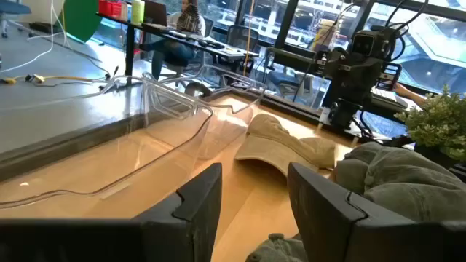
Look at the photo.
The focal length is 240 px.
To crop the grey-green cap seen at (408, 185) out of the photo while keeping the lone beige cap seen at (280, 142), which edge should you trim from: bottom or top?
Bottom.

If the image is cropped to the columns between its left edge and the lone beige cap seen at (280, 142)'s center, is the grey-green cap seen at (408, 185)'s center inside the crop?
No.

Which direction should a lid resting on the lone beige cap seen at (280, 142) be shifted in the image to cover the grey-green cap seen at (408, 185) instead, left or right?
Right.

